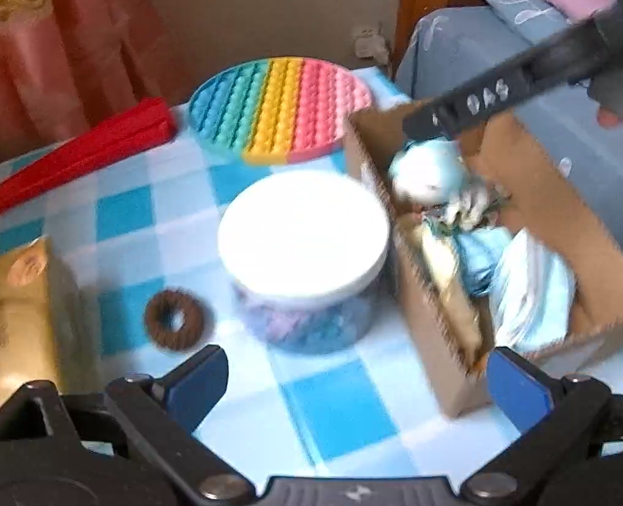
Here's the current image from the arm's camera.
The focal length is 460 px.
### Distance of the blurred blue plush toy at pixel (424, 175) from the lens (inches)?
About 12.3 inches.

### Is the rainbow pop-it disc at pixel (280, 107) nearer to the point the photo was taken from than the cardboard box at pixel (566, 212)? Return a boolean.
False

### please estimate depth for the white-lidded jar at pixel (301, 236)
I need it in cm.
I'd estimate 25.9 centimetres.

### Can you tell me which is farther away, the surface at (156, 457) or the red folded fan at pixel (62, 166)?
The red folded fan at pixel (62, 166) is further away.

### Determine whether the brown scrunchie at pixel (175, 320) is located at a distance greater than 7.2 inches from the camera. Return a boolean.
True

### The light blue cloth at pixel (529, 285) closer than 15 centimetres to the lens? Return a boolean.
False

